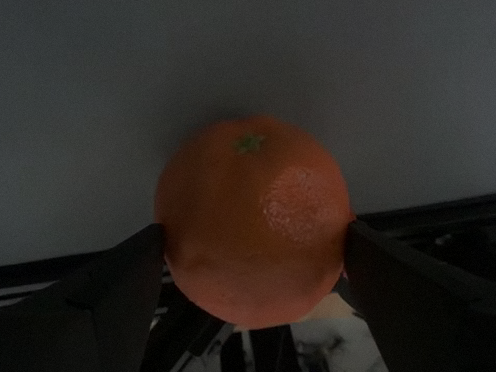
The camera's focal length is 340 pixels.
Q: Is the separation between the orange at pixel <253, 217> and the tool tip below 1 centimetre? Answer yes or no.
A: No
